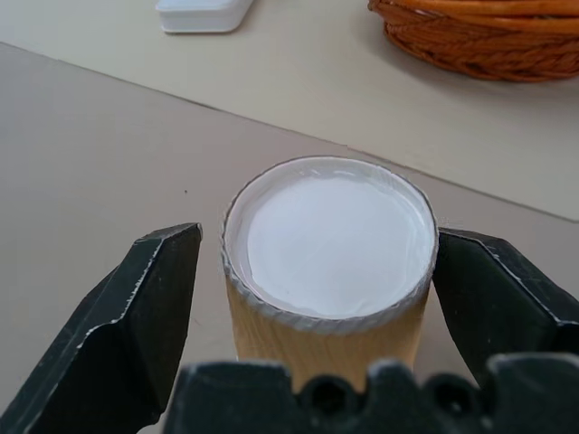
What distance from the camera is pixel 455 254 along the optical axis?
89 millimetres

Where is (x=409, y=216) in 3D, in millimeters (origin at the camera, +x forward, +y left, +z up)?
(93, -32, -1)

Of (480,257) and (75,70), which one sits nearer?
(480,257)

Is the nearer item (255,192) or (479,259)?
(479,259)

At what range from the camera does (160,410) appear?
0.07m

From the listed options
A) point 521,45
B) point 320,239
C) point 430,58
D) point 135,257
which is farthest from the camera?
point 430,58

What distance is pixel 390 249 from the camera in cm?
8.8

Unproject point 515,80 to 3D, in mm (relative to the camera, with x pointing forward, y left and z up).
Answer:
(274, -176, 101)

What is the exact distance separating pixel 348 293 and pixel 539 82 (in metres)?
0.30

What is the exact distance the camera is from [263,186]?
0.351 ft

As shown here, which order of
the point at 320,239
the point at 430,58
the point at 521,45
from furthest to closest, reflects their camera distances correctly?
the point at 430,58, the point at 521,45, the point at 320,239

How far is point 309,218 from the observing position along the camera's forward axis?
9.9 centimetres

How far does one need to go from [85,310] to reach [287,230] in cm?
5.2

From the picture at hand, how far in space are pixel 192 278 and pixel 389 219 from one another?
5.6 centimetres

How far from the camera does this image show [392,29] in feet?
0.99

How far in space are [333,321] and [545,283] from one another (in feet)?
0.13

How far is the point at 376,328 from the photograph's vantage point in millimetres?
80

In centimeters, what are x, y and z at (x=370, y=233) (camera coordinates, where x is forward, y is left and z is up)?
(9.3, -2.2, -0.5)

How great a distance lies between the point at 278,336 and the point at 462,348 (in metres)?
0.04

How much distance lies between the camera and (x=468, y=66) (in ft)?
0.91

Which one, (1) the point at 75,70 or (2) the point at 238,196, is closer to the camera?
(2) the point at 238,196

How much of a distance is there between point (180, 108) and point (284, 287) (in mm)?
236

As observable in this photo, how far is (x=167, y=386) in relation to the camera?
71mm
